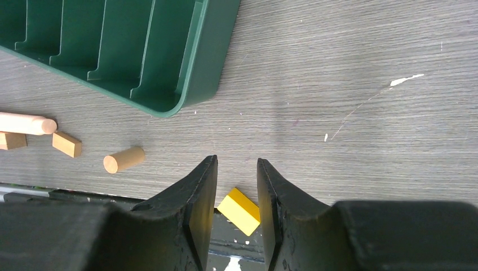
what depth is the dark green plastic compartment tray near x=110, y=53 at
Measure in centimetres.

The camera is 27.1 centimetres from the dark green plastic compartment tray near x=110, y=53.

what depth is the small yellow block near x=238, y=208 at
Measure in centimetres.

The camera is 28.7 centimetres from the small yellow block near x=238, y=208.

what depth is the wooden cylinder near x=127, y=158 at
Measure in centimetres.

The camera is 32.3 centimetres from the wooden cylinder near x=127, y=158.

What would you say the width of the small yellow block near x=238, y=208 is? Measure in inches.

I'd estimate 1.3 inches.

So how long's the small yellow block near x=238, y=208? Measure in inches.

My estimate is 2.0 inches.

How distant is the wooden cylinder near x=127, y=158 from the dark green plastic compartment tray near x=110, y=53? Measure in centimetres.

My estimate is 13.2 centimetres.

